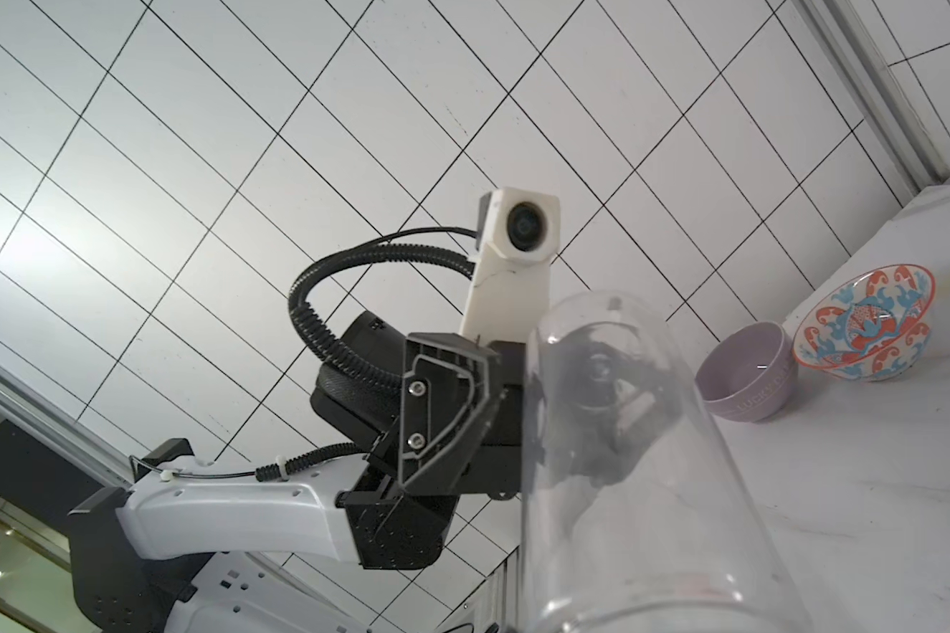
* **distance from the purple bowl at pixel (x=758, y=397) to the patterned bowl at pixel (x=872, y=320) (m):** 0.132
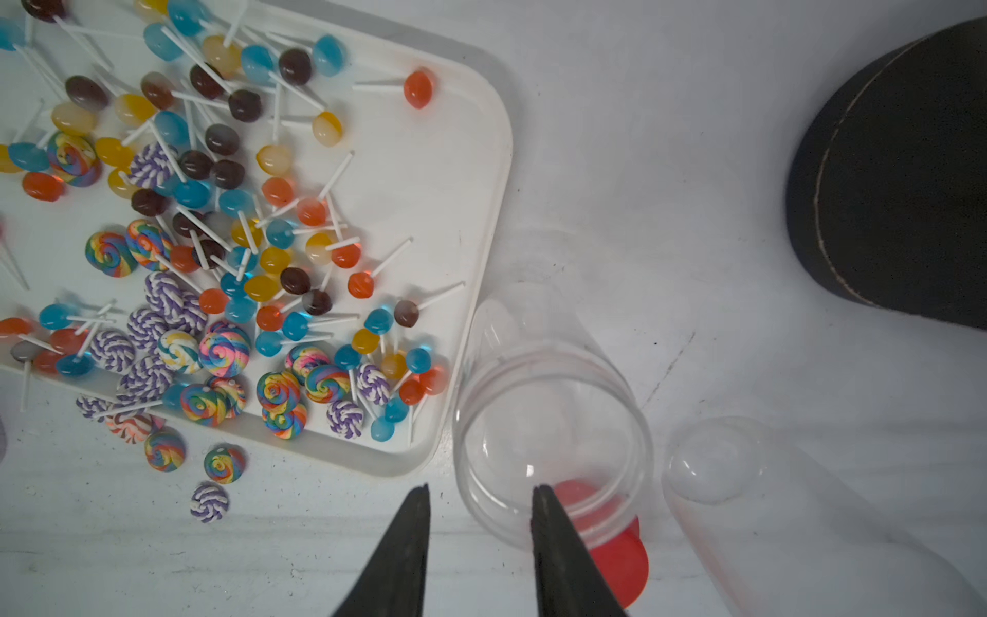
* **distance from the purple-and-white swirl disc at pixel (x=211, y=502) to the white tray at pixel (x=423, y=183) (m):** 0.253
